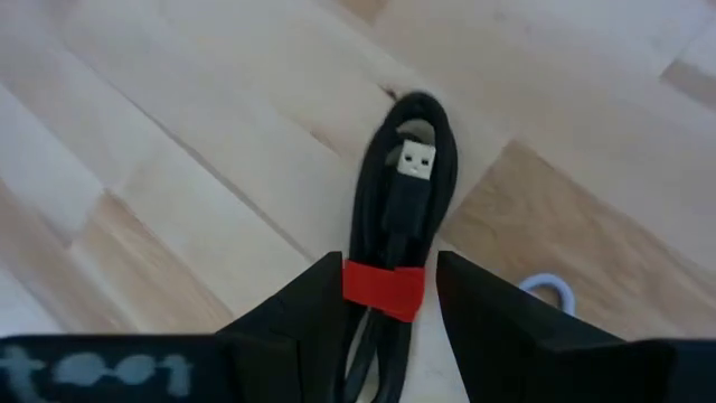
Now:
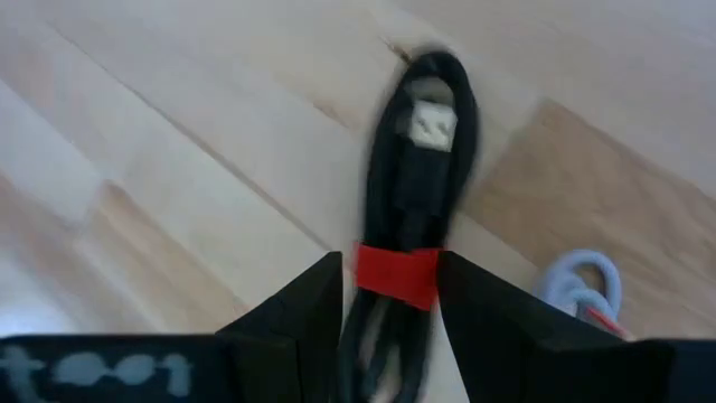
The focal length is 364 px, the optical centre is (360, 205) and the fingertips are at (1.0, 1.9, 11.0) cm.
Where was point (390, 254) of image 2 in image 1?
[375, 270]
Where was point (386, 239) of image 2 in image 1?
[372, 256]
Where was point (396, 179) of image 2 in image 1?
[381, 203]
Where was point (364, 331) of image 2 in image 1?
[351, 342]
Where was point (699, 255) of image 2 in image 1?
[638, 281]
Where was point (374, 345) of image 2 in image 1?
[354, 356]
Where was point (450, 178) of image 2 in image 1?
[430, 205]
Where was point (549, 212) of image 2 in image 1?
[514, 238]
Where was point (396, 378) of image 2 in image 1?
[374, 385]
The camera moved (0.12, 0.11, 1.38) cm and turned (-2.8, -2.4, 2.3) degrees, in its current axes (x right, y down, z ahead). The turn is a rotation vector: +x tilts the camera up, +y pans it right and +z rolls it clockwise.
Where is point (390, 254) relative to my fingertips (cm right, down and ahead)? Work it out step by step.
Match in image 1: (375, 270)
Lens distortion: small
Corrected for the turn = (375, 270) rotated by (2.8, 2.4, -2.3) degrees = (392, 251)
Parallax in y = 251 - 254 = -3 px, too small to triangulate
Depth: about 11.0 cm
Right of the camera = (x - centre x) * depth / focal length = (390 - 360) * 11.0 / 364 = 0.9 cm
Down from the camera = (y - centre y) * depth / focal length = (254 - 205) * 11.0 / 364 = 1.5 cm
Offset = (right, down, depth) - fingertips = (0.9, 1.5, 11.0) - (1.0, 1.9, 11.0) = (-0.1, -0.4, 0.0) cm
Would closing now pinch that exact spot? yes
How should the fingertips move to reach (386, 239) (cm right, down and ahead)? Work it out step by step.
Match in image 1: (372, 256)
Lens distortion: small
Corrected for the turn = (372, 256) rotated by (2.8, 2.4, -2.3) degrees = (389, 237)
Parallax in x = 389 - 386 = 3 px, too small to triangulate
Depth: about 11.4 cm
Right of the camera = (x - centre x) * depth / focal length = (386 - 360) * 11.4 / 364 = 0.8 cm
Down from the camera = (y - centre y) * depth / focal length = (239 - 205) * 11.4 / 364 = 1.1 cm
Offset = (right, down, depth) - fingertips = (0.8, 1.1, 11.4) - (1.0, 1.9, 11.0) = (-0.2, -0.8, 0.4) cm
Would closing now pinch that exact spot? maybe
